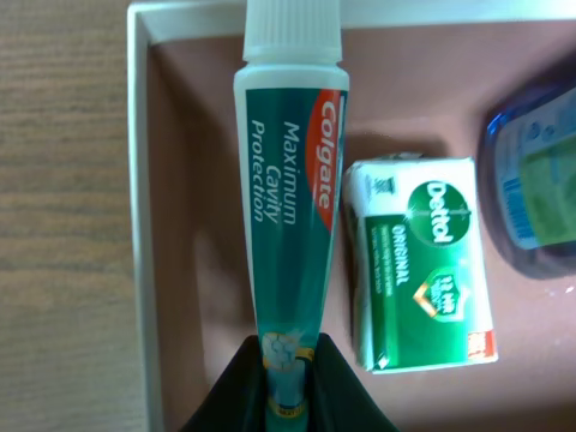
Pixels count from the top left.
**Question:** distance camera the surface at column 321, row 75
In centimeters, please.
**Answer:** It's about 6.7 cm away.

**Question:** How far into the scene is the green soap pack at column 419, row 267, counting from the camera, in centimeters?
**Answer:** Its depth is about 15.5 cm.

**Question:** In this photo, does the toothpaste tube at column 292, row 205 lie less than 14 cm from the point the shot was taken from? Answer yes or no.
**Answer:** yes

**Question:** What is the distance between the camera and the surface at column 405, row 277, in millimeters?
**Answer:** It's roughly 154 mm from the lens.

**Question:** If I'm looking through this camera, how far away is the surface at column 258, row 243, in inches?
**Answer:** 2.9 in, roughly.

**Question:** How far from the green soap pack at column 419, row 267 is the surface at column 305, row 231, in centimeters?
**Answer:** They're about 9.8 cm apart.

